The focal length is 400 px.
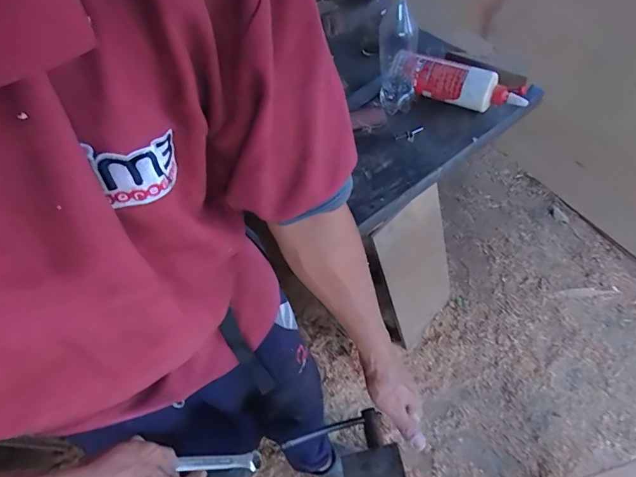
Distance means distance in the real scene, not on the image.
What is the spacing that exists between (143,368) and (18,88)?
0.258m

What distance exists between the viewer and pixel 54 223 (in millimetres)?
206

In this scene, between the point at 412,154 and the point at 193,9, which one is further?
the point at 412,154

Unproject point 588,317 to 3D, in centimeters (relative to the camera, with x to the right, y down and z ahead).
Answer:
(93.5, 27.4, 127.0)

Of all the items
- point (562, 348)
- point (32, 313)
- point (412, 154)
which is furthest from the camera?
point (562, 348)

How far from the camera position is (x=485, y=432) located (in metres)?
1.151

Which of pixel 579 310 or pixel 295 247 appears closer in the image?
pixel 295 247

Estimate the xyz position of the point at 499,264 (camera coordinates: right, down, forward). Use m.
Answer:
(0.700, 0.098, 1.450)

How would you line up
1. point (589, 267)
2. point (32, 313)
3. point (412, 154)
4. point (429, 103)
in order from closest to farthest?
point (32, 313), point (412, 154), point (429, 103), point (589, 267)

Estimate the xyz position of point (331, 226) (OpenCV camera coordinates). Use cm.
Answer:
(1.6, -1.2, 40.6)

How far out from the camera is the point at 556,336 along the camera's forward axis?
1.261 m

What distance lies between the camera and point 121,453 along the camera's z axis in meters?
0.372

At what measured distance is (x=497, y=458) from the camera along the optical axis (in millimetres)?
1106

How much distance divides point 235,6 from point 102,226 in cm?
13.9

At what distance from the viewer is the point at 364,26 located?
79.7 centimetres

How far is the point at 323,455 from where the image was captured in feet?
3.366

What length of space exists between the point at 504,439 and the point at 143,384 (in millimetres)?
1132

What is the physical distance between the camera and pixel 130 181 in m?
0.232

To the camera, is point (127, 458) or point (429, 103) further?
point (429, 103)

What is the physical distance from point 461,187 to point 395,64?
3.842ft

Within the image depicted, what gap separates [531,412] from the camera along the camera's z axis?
1153 millimetres

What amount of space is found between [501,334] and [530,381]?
0.168 m

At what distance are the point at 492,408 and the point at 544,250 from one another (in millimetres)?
659
